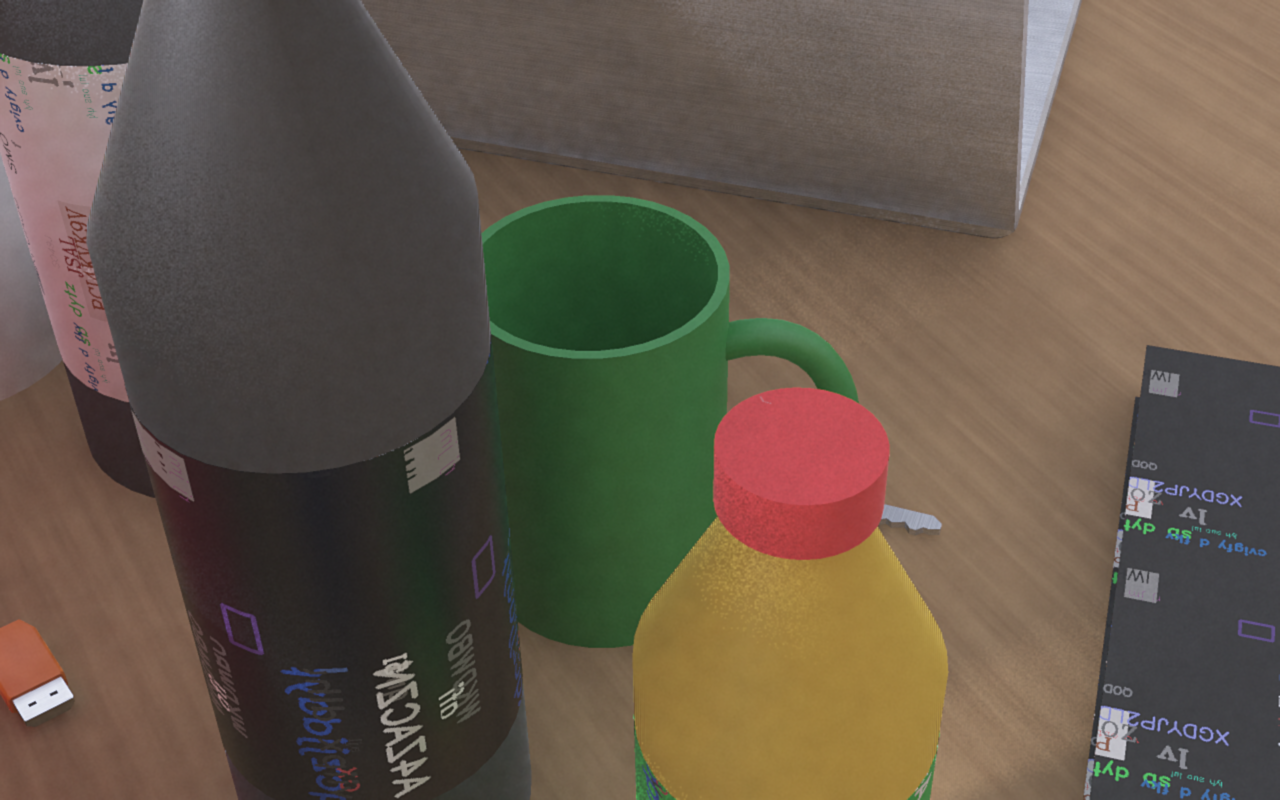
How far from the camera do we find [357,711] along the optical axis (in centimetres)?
38.8

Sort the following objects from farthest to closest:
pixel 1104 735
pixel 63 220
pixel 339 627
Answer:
1. pixel 63 220
2. pixel 1104 735
3. pixel 339 627

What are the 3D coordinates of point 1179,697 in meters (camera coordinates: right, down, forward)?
(0.140, 0.077, 0.457)

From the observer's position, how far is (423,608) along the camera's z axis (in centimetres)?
37.6

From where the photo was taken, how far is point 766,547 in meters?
0.30

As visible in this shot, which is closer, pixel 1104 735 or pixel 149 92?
pixel 149 92

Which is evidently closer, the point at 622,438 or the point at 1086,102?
the point at 622,438

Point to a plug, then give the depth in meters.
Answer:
(31, 676), 0.490 meters

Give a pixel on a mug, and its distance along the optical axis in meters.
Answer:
[615,412], 0.445 meters

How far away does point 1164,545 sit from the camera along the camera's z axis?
49.9 cm

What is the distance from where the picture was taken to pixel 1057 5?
75.9 cm

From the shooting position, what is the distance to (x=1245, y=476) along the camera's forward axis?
51.9 centimetres

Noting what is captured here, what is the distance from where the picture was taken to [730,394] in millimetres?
587

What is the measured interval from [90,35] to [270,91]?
6.40 inches

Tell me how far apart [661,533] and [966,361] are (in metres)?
0.17

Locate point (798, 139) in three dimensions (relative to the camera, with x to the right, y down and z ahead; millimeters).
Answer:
(55, -91, 616)

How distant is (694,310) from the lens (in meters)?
0.49

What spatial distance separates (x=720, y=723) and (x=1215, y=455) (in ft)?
0.87

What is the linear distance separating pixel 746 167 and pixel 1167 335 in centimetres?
16.2
